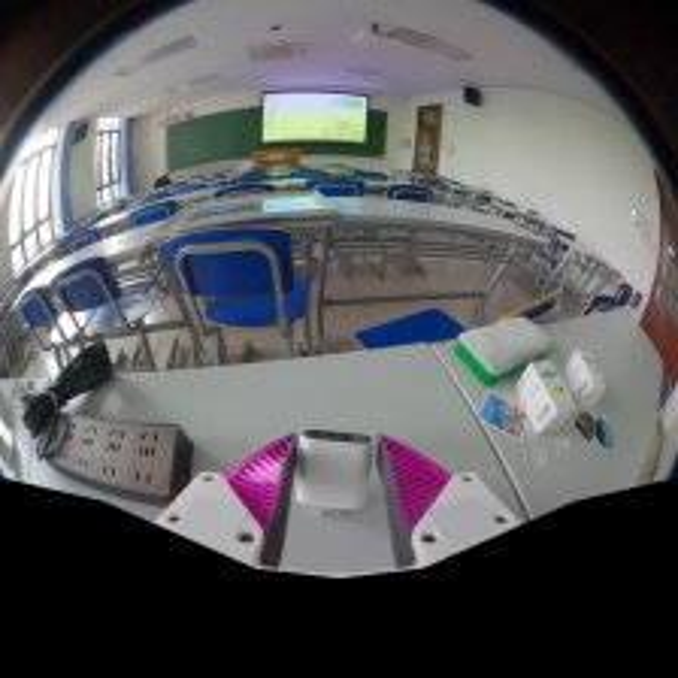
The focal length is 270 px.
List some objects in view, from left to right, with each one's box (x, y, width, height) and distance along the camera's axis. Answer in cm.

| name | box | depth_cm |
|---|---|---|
| blue chair | [130, 200, 49, 27] | 128.9 |
| blue chair | [163, 221, 149, 142] | 66.8 |
| green chalkboard | [166, 106, 221, 67] | 440.0 |
| blue chair | [306, 179, 57, 18] | 147.4 |
| blue chair | [354, 309, 109, 42] | 92.8 |
| wooden door | [412, 103, 30, 73] | 462.2 |
| small white box | [518, 360, 57, 73] | 21.2 |

